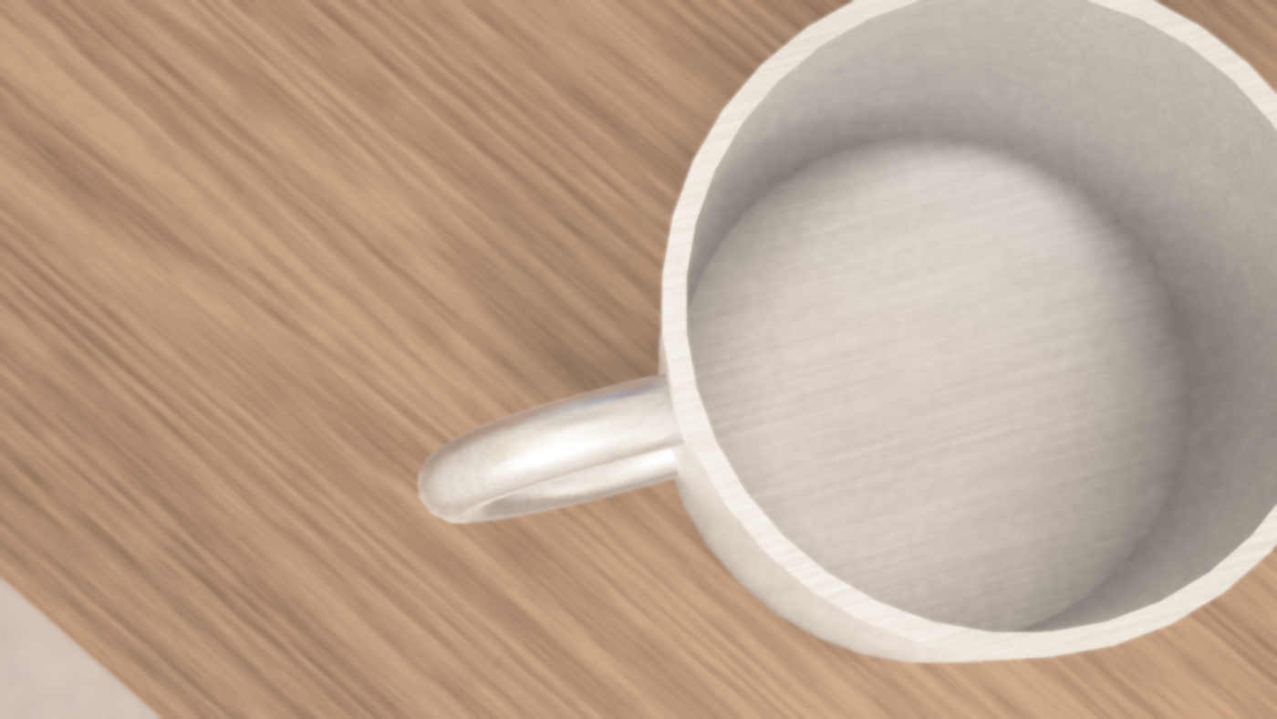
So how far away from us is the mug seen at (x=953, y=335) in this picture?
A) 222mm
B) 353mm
B)
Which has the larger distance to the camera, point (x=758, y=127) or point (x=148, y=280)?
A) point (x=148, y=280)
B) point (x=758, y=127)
A)
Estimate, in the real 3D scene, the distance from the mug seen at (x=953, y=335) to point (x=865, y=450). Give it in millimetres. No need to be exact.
24mm
